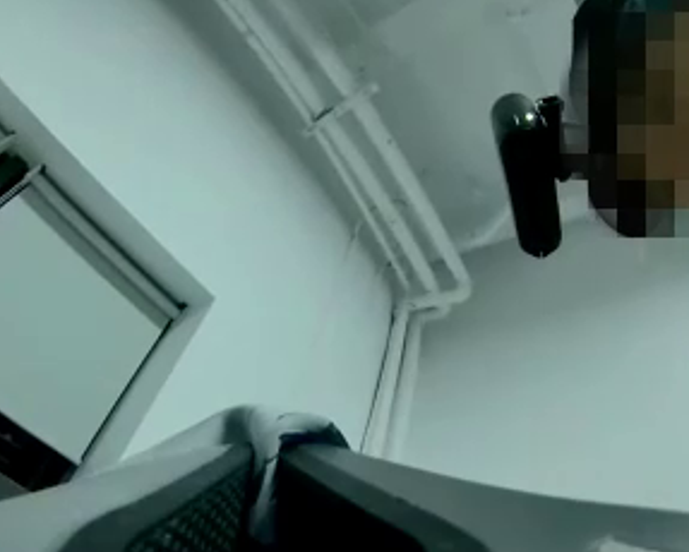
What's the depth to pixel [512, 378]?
Approx. 190.3 cm.
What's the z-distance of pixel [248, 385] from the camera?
Approx. 117.4 cm.
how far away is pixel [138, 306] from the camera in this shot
Approx. 107.0 cm.
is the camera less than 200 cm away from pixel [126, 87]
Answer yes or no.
Yes.
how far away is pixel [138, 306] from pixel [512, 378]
Approx. 184.2 cm.
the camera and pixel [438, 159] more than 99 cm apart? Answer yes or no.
Yes.
